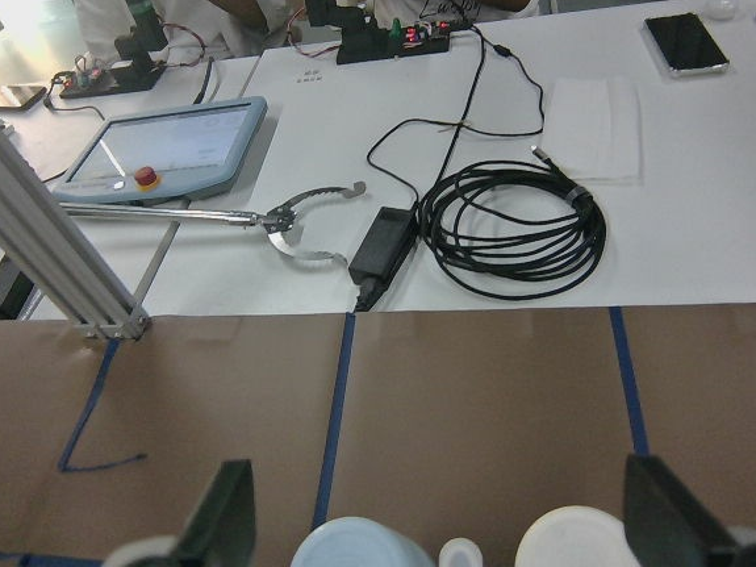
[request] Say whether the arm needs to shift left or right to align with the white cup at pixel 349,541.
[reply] left
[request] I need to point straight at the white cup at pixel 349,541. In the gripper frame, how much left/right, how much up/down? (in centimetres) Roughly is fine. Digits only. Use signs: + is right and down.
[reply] -3, 9
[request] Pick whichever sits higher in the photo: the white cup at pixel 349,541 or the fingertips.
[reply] the fingertips
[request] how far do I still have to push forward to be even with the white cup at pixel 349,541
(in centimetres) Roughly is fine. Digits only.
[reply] 11
